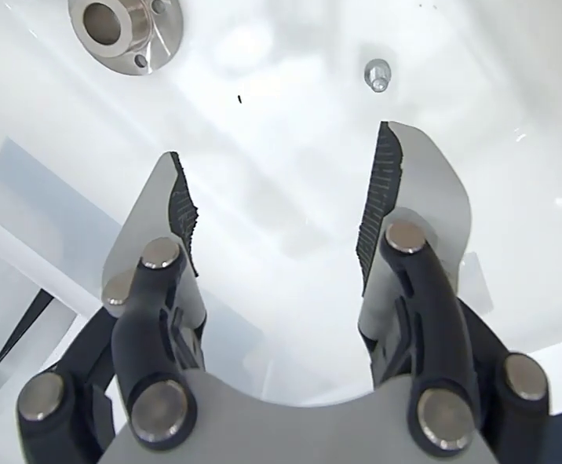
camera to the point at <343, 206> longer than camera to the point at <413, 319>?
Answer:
yes
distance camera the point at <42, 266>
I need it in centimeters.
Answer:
15.9
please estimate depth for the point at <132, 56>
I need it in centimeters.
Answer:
17.9
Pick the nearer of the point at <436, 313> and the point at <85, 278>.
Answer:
point at <436, 313>
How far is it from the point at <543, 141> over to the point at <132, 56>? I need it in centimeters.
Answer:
21.1
